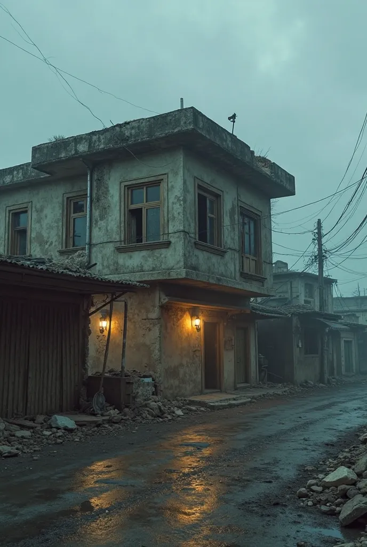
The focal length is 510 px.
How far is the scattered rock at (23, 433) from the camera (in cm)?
937.5
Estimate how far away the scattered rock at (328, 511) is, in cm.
530.1
